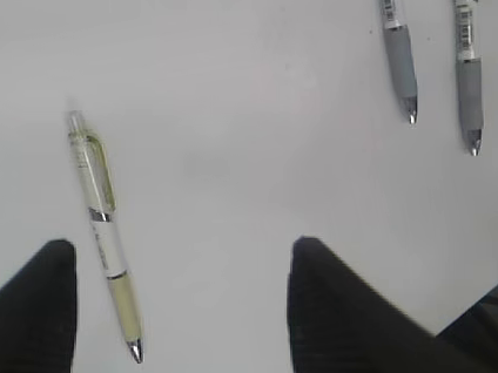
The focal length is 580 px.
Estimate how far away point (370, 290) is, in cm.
9.6
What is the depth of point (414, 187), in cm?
33.8
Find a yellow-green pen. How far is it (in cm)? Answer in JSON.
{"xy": [105, 230], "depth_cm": 31.9}
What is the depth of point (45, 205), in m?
0.32
